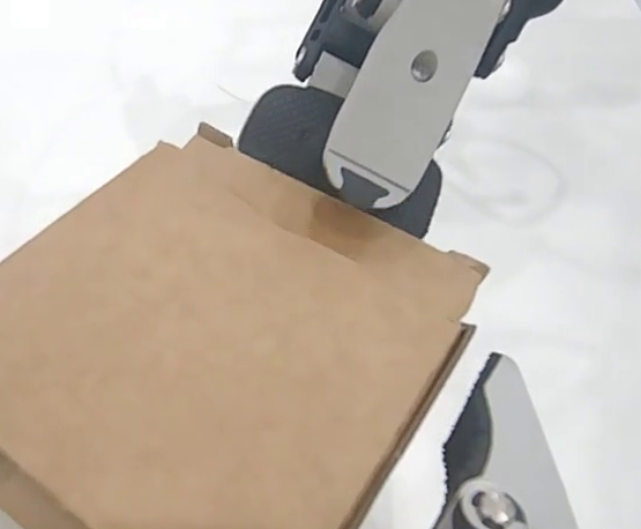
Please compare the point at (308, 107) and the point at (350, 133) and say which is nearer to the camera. point at (350, 133)
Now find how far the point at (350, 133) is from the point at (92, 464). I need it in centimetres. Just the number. 8.5
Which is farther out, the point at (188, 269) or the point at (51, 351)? point at (188, 269)
